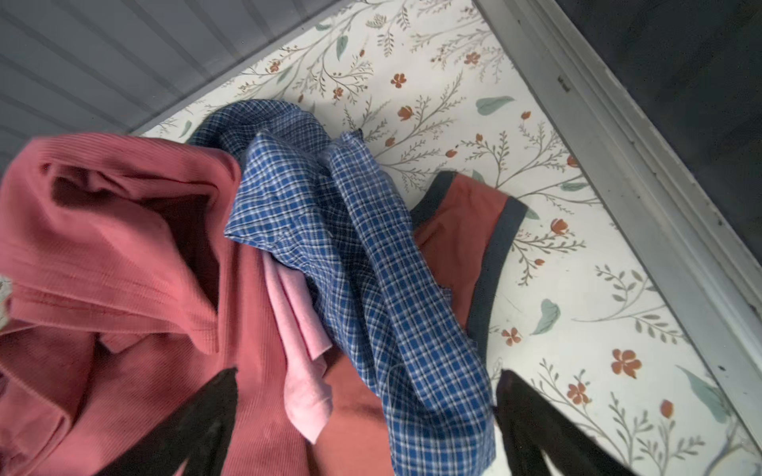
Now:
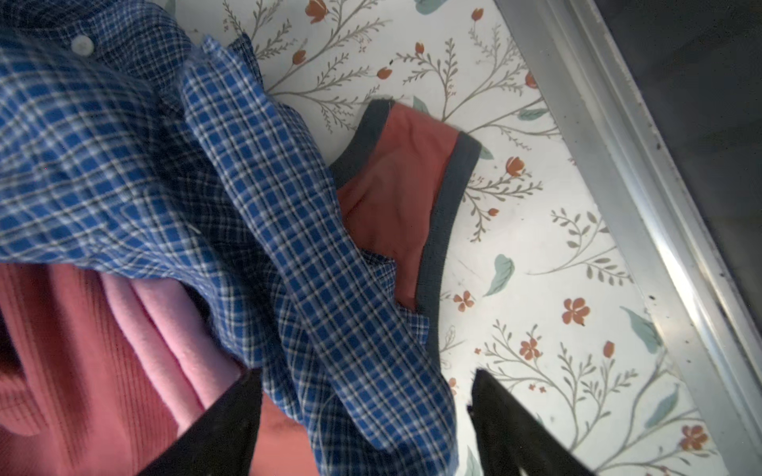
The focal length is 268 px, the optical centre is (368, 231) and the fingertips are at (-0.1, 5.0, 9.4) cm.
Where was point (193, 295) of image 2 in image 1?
[310, 284]
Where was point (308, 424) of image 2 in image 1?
[380, 377]
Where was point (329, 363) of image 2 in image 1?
[400, 331]
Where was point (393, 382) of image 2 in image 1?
[443, 355]
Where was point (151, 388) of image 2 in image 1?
[279, 337]
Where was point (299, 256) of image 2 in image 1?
[389, 256]
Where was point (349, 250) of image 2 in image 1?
[419, 259]
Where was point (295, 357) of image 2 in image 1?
[374, 330]
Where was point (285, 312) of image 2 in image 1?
[370, 300]
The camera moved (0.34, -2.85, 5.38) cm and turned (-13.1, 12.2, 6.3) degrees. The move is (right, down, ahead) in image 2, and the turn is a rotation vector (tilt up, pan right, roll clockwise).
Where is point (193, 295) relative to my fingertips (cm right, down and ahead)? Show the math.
Same point in image 1: (310, 284)
Lens distortion: small
Corrected for the turn = (310, 284) rotated by (13.1, -12.2, -6.3) degrees = (252, 233)
Parallax in y = 233 - 295 = -62 px
Pixels from centre = 233 - 231 = 2 px
Depth = (focal length * move down - pixels from centre * move ahead) / parallax = (268 * (-2.85) - 2 * 5.38) / (-62) = (-763.8 - 10.76) / (-62) = -774.56 / (-62) = 12.5 cm
Right of the camera ~ -8.1 cm
Down from the camera ~ 2.8 cm
Offset = (right, down, depth) - fingertips = (-8.1, 2.8, 12.5) - (-0.1, 5.0, 9.4) = (-8.0, -2.2, 3.1) cm
Between the fingers? no
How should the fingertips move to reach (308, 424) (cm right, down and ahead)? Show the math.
Same point in image 1: (380, 377)
Lens distortion: small
Corrected for the turn = (380, 377) rotated by (13.1, -12.2, -6.3) degrees = (335, 307)
Parallax in y = 307 - 424 = -117 px
Pixels from centre = 307 - 231 = 76 px
Depth = (focal length * move down - pixels from centre * move ahead) / parallax = (268 * (-2.85) - 76 * 5.38) / (-117) = (-763.8 - 408.88) / (-117) = -1172.68 / (-117) = 10.0 cm
Right of the camera ~ -2.2 cm
Down from the camera ~ 6.8 cm
Offset = (right, down, depth) - fingertips = (-2.2, 6.8, 10.0) - (-0.1, 5.0, 9.4) = (-2.1, 1.8, 0.6) cm
Between the fingers? maybe
